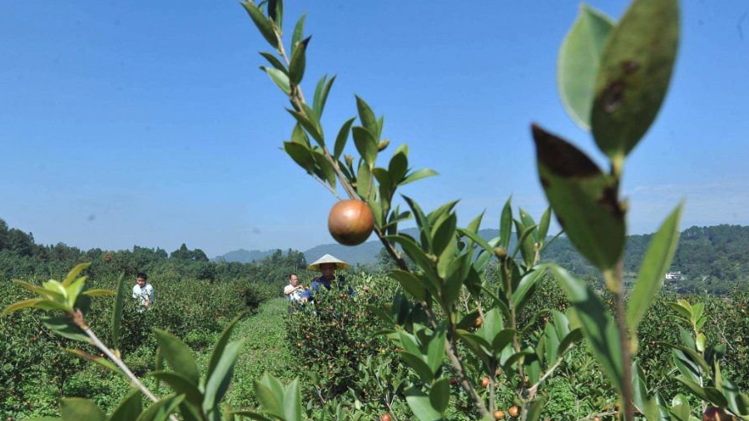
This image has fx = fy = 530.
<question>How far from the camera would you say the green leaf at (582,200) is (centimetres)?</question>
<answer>The green leaf at (582,200) has a depth from the camera of 22.4 centimetres.</answer>
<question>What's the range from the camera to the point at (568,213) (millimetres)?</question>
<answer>The distance from the camera to the point at (568,213) is 226 millimetres.</answer>
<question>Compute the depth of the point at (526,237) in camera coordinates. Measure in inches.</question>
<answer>From where the picture was taken, the point at (526,237) is about 14.7 inches away.</answer>
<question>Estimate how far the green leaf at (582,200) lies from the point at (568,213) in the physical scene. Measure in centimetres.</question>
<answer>The point at (568,213) and the green leaf at (582,200) sit about 0.7 centimetres from each other.</answer>
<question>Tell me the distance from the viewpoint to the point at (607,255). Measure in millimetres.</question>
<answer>In camera coordinates, the point at (607,255) has a depth of 226 millimetres.</answer>
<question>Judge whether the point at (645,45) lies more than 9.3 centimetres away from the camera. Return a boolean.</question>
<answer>True</answer>
